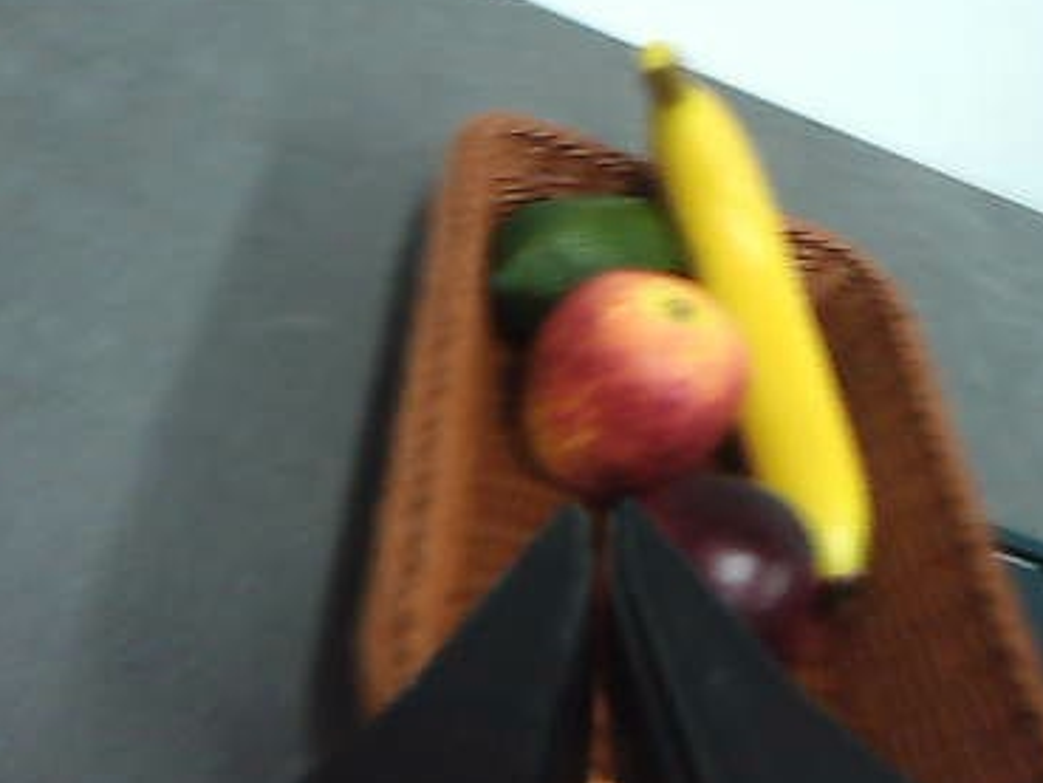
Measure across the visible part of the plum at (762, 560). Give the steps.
Physical size ≈ 5.0 cm
Opposite edges: (680, 478), (812, 610)
Apparent size = sqrt((812 - 680)^2 + (610 - 478)^2) = 187 px
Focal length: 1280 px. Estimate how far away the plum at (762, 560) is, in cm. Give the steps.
Depth = focal length * physical size / apparent size = 1280 * 5.0 / 187 = 34.2 cm
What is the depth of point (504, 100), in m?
0.647
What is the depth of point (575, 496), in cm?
41.5
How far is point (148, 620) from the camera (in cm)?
32.6
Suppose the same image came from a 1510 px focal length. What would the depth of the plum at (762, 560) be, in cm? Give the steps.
Depth = focal length * physical size / apparent size = 1510 * 5.0 / 187 = 40.4 cm
